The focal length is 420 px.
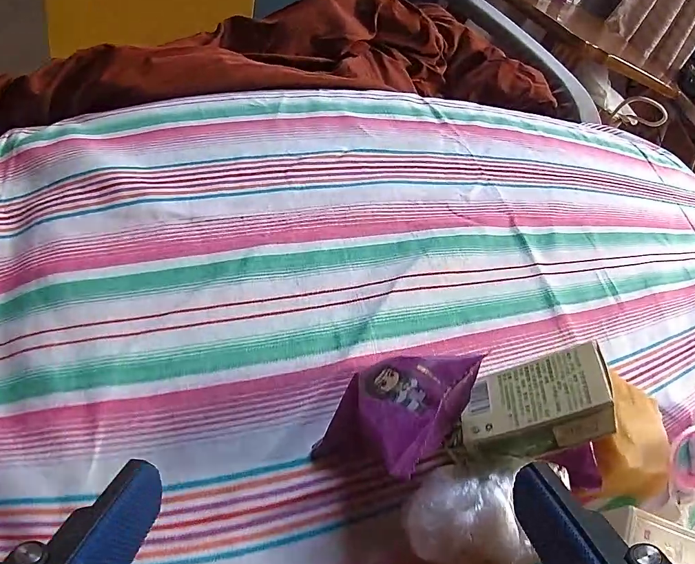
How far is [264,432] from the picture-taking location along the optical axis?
164 millimetres

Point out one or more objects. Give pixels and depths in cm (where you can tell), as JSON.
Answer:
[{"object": "crumpled rust-brown blanket", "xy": [236, 58], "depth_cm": 30.0}, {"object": "clear plastic ball", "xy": [467, 522]}, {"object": "green-and-cream box", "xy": [543, 402], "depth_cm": 14.4}, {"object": "yellow sponge", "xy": [632, 443], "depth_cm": 16.3}, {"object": "striped bedspread", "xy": [202, 271], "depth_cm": 19.8}, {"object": "purple snack packet", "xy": [401, 408], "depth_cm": 13.8}]

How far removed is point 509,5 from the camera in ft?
2.496

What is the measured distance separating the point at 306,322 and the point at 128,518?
12.8cm

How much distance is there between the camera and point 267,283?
20.3 centimetres

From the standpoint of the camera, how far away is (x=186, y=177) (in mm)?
231

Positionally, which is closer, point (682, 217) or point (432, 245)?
point (432, 245)

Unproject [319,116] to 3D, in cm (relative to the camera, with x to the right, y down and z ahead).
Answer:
(-2.0, -12.1, 29.0)

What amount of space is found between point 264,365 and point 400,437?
0.073m

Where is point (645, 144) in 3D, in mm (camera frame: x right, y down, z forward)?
(439, -222, 492)

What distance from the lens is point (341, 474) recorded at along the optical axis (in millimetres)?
161

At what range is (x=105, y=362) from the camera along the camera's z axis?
16.1cm

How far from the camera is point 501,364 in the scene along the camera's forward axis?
21.3cm

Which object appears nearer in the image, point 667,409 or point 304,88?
point 667,409

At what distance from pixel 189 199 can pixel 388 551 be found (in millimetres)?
204

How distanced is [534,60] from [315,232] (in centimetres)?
56.4

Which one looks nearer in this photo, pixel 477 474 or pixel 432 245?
pixel 477 474

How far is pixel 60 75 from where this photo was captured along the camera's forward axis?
0.237 meters
